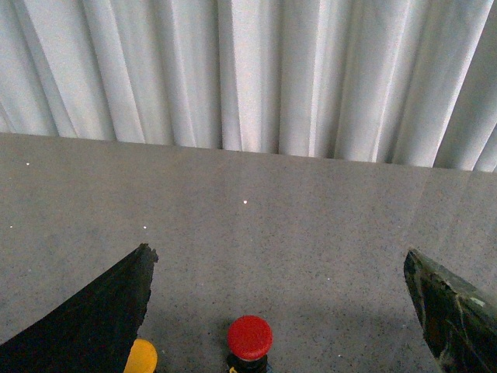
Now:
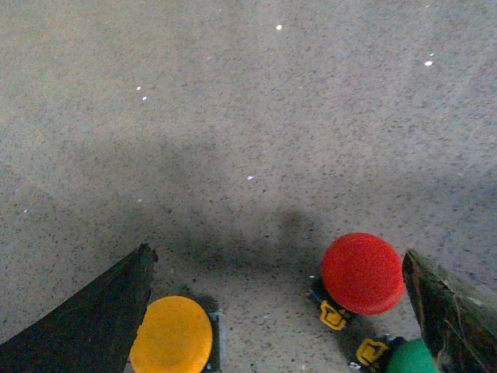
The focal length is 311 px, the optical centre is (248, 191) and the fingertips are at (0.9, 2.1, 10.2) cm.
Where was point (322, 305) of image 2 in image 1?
[230, 370]
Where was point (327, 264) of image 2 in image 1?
[231, 333]
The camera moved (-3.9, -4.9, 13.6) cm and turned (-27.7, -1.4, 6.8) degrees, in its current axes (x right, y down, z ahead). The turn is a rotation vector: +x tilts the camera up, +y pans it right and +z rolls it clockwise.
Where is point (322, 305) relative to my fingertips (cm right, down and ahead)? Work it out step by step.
In image 1: (230, 370)
Lens distortion: small
Without the rotation = (230, 370) rotated by (27.7, 1.4, -6.8) degrees = (250, 204)
Shift in y = 204 - 305 = -101 px
Pixels from centre = 204 - 191 = 13 px
Depth = (focal length × move down - pixels from centre × move ahead) / shift = (311 × (-4.9) - 13 × 13.6) / (-101) = (-1523.9 - 176.8) / (-101) = -1700.7 / (-101) = 16.8 cm
Right of the camera = (x - centre x) × depth / focal length = (322 - 248) × 16.8 / 311 = 4.0 cm
Down from the camera = (y - centre y) × depth / focal length = (305 - 191) × 16.8 / 311 = 6.2 cm
Offset = (right, down, depth) - fingertips = (4.0, 6.2, 16.8) - (0.9, 2.1, 10.2) = (3.1, 4.1, 6.6) cm
Would closing now pinch that exact spot? no
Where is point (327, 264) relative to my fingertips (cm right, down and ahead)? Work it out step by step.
In image 1: (231, 333)
Lens distortion: small
Without the rotation = (231, 333) rotated by (27.7, 1.4, -6.8) degrees = (247, 175)
Shift in y = 175 - 264 = -89 px
Pixels from centre = 175 - 191 = -16 px
Depth = (focal length × move down - pixels from centre × move ahead) / shift = (311 × (-4.9) - (-16) × 13.6) / (-89) = (-1523.9 - (-217.6)) / (-89) = -1306.3 / (-89) = 14.7 cm
Right of the camera = (x - centre x) × depth / focal length = (327 - 248) × 14.7 / 311 = 3.7 cm
Down from the camera = (y - centre y) × depth / focal length = (264 - 191) × 14.7 / 311 = 3.5 cm
Offset = (right, down, depth) - fingertips = (3.7, 3.5, 14.7) - (0.9, 2.1, 10.2) = (2.8, 1.4, 4.5) cm
Would closing now pinch that exact spot? no
